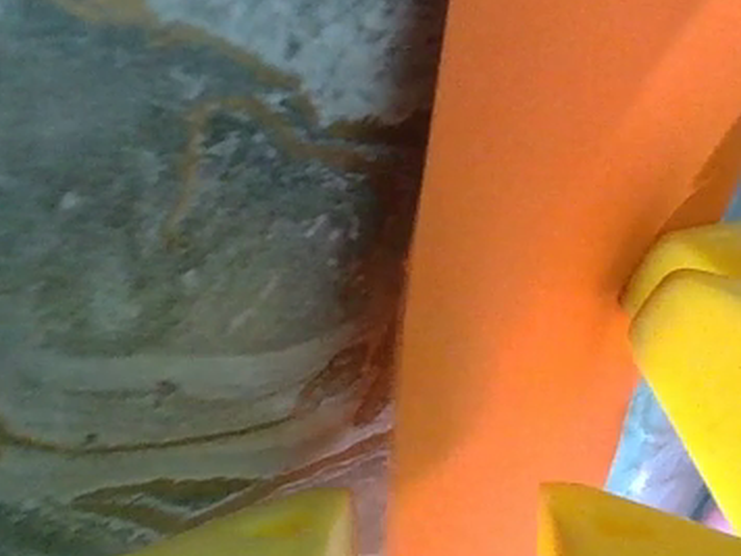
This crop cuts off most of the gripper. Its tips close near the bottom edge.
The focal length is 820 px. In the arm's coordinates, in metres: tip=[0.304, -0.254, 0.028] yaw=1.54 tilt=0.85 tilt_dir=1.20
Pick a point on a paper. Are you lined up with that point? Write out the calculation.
Paper: at (588, 138)
Spot straight below the gripper: (359, 457)
Error right in the image ≈ 0.037 m
Error up in the image ≈ 0.030 m
Image right, in the arm's axes = (cos(yaw), sin(yaw)) = (cos(1.54), sin(1.54)) = (0.031, 1.000)
Image up, in the arm's axes = (-sin(yaw), cos(yaw)) = (-1.000, 0.031)
Move = error right * image right + error up * image up = 0.037 * (0.031, 1.000) + 0.030 * (-1.000, 0.031) = (-0.029, 0.038) m
Target = tip + move = (0.304, -0.254) + (-0.029, 0.038) = (0.275, -0.216) m
Distance to move = sqrt((-0.029)^2 + 0.038^2) = 0.048 m
Lined up (within 0.02 m)? 0.048 >= 0.02, so no
